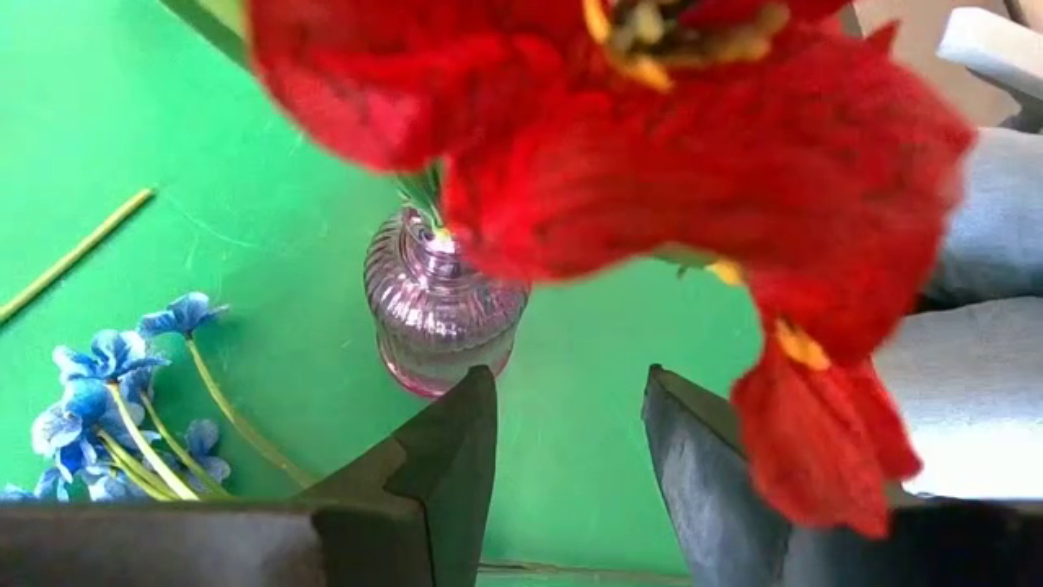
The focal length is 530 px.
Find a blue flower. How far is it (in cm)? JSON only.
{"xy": [118, 356], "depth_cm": 19.0}
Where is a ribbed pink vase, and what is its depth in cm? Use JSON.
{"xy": [447, 310], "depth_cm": 17.4}
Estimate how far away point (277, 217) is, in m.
0.28
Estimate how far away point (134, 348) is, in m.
0.19
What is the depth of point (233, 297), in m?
0.26
